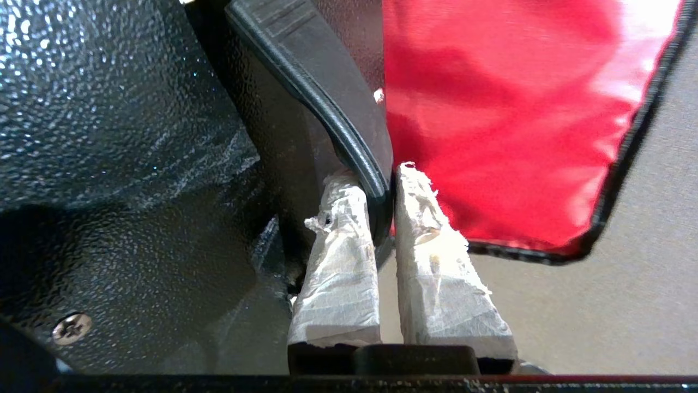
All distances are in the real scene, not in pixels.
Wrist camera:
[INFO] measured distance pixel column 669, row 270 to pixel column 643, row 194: 6.3 cm.
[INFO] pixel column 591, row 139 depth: 22.4 cm.
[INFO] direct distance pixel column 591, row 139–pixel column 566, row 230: 7.3 cm.
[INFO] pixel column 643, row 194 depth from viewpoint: 22.8 cm.
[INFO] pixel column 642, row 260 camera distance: 24.8 cm.
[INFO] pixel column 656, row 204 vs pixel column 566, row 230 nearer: Pixel column 656, row 204.
